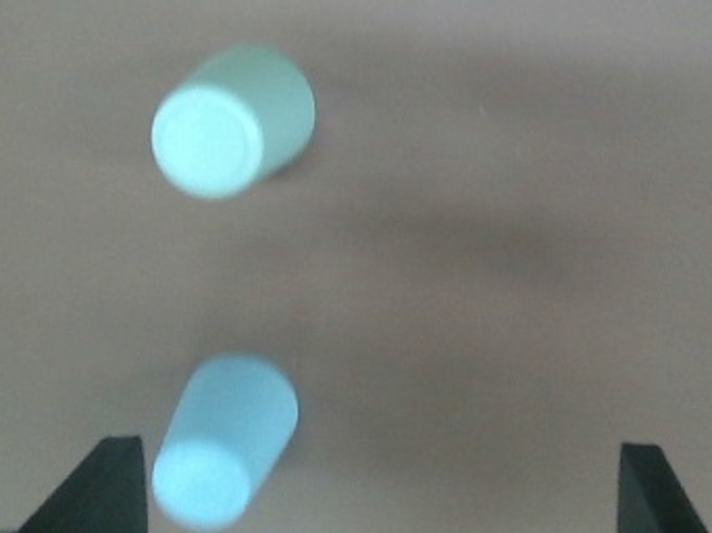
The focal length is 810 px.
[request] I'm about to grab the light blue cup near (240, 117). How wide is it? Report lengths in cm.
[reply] 6.4 centimeters.
